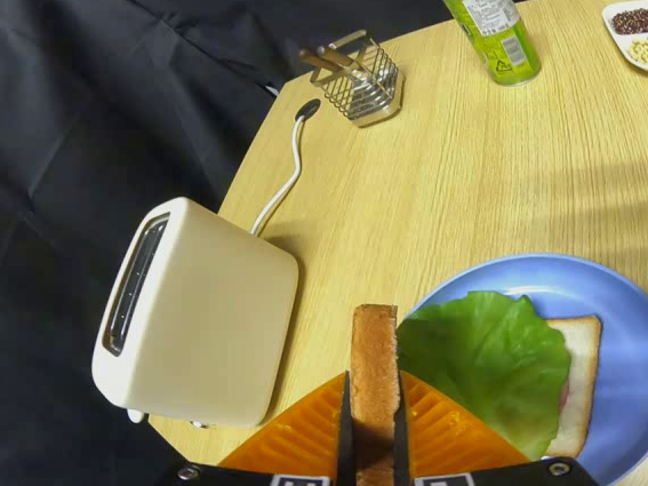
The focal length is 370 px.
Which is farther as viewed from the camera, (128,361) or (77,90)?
(77,90)

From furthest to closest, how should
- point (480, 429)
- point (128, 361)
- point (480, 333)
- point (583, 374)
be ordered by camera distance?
point (128, 361) → point (480, 333) → point (583, 374) → point (480, 429)

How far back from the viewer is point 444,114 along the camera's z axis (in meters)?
0.39

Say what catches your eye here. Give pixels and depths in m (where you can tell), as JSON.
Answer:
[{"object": "cream toaster", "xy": [200, 313], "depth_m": 0.301}, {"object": "wire basket", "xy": [366, 80]}, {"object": "light wood-grain table", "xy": [546, 165], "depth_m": 0.269}, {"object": "leafy greens", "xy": [489, 366], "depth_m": 0.202}, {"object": "blue plate", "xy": [638, 349], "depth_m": 0.152}, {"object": "green-labelled bottle", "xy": [486, 17], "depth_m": 0.259}]

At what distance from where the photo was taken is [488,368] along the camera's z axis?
201 mm

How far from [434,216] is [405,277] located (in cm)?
6.9

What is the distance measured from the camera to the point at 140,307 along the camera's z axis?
26.8cm

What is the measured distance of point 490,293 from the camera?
0.23 metres

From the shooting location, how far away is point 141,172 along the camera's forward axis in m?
0.91

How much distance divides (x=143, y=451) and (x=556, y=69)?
1.25 meters

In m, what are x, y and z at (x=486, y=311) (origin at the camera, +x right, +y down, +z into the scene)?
(0.104, 0.052, 0.224)

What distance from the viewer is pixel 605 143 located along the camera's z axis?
0.773 ft

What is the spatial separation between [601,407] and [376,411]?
15.7 centimetres

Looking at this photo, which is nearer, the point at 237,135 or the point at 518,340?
the point at 518,340

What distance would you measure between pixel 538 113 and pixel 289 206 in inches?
12.98

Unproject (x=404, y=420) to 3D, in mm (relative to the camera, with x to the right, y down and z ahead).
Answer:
(23, 65, 105)

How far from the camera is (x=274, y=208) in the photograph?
0.52 meters

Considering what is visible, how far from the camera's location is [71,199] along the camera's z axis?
783 millimetres
